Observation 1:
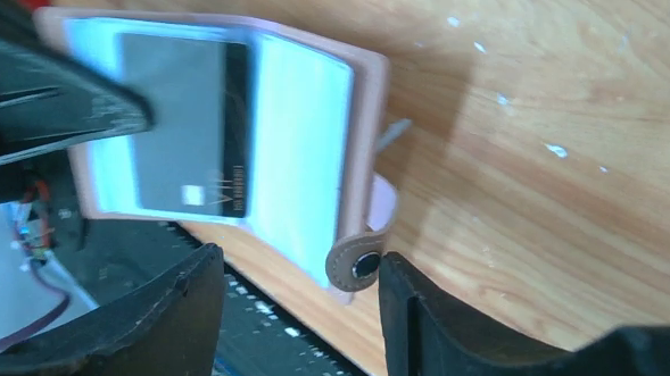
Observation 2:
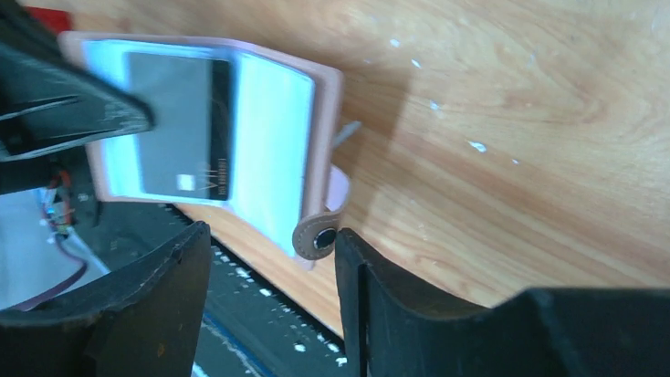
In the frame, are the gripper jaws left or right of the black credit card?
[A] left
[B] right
[B] right

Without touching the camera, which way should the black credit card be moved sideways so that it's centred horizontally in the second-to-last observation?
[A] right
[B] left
[A] right

